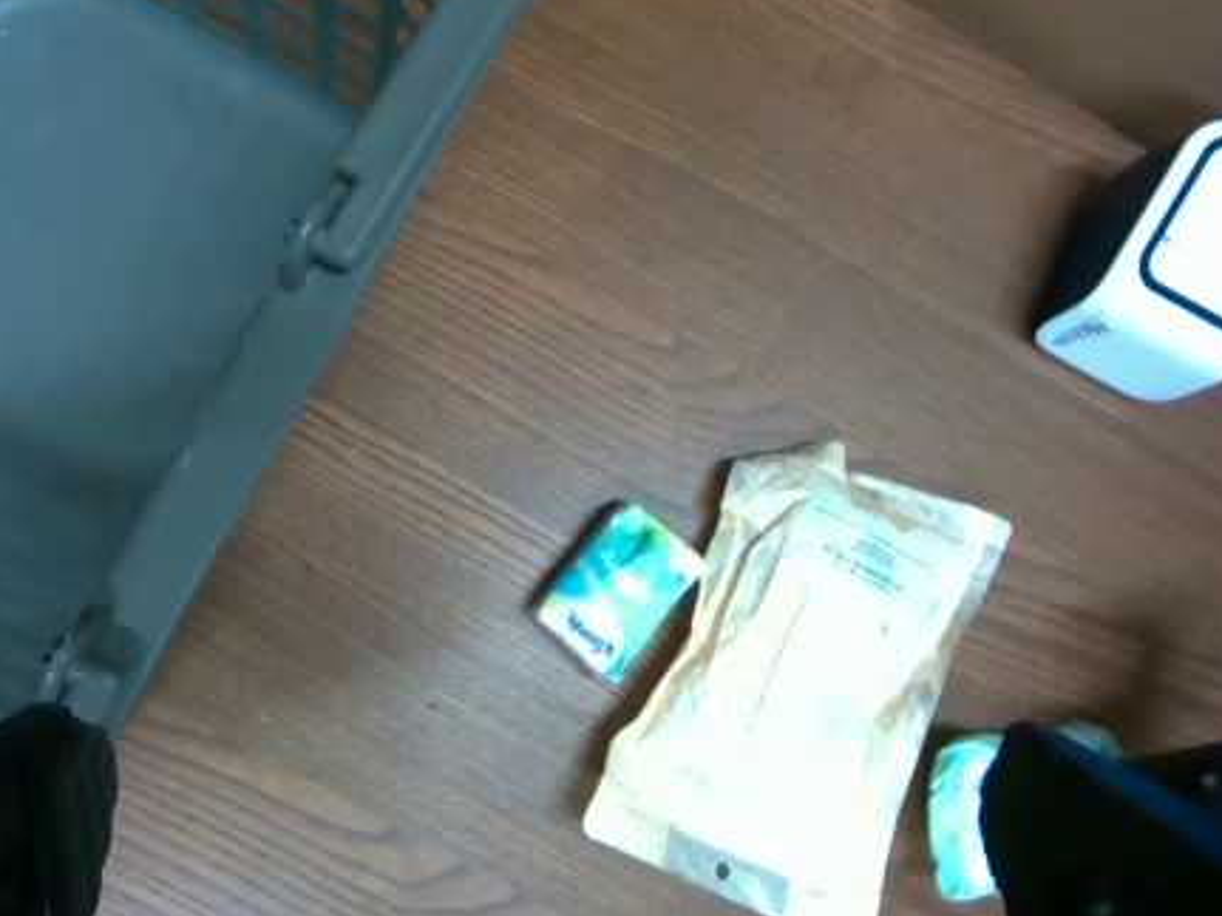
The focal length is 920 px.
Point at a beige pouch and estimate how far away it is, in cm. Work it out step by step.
Pixel: (764, 758)
Edges: (690, 634), (924, 728)
Size in the image = sqrt((924 - 690)^2 + (728 - 634)^2) = 252 px
True size ≈ 12.5 cm
Distance = focal length * true size / size in the image = 920 * 12.5 / 252 = 45.6 cm
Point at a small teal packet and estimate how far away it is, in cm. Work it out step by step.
Pixel: (630, 574)
Edges: (572, 650), (666, 529)
Size in the image = sqrt((666 - 572)^2 + (650 - 529)^2) = 153 px
True size ≈ 7.3 cm
Distance = focal length * true size / size in the image = 920 * 7.3 / 153 = 43.9 cm
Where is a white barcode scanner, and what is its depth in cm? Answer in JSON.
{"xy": [1203, 231], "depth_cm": 45.9}
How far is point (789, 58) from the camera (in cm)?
52.3
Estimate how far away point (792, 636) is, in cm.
44.0
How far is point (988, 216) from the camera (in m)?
0.528
